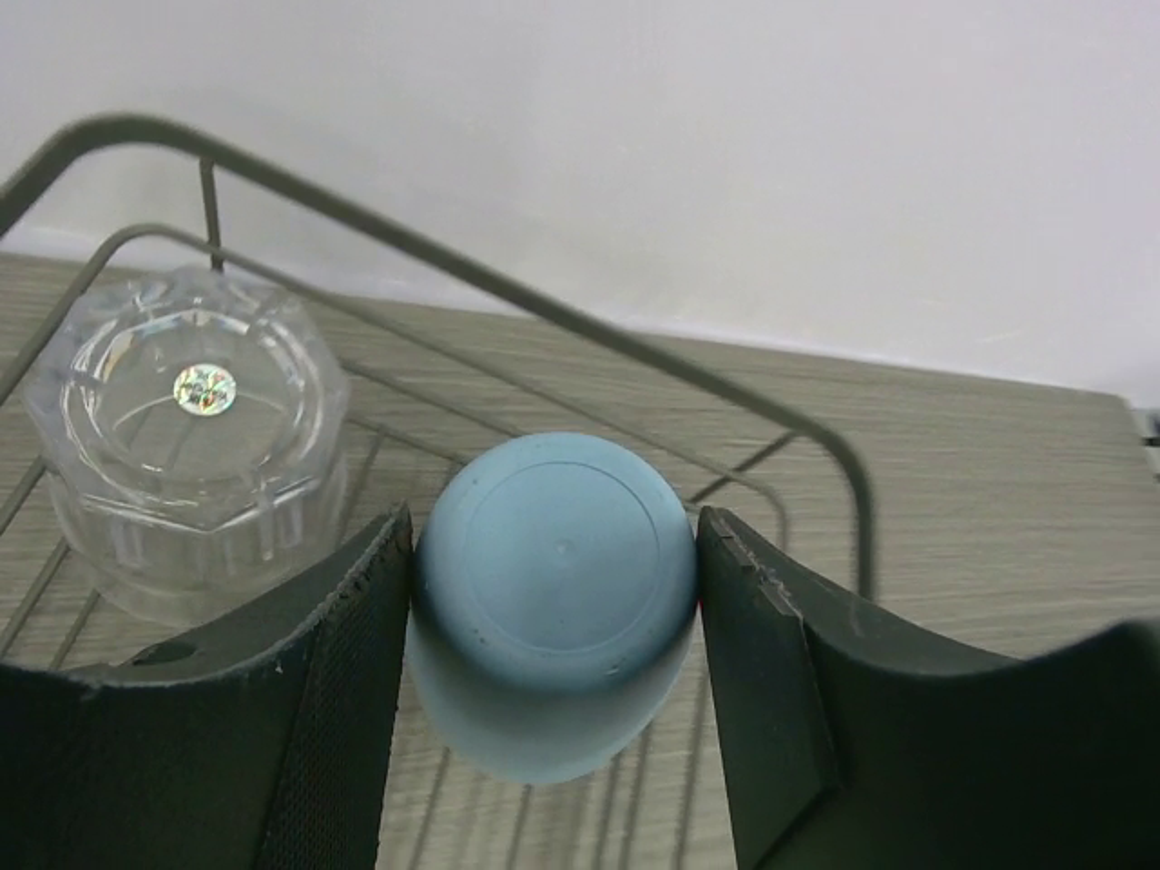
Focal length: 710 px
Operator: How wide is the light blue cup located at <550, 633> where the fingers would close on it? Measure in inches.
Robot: approx. 2.2 in
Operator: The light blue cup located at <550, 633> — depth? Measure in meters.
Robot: approx. 0.137 m
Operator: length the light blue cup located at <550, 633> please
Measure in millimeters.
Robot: approx. 80 mm
